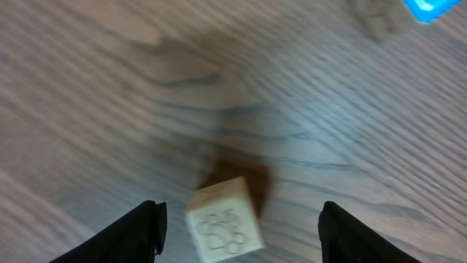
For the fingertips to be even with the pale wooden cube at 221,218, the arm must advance 1.0 cm.
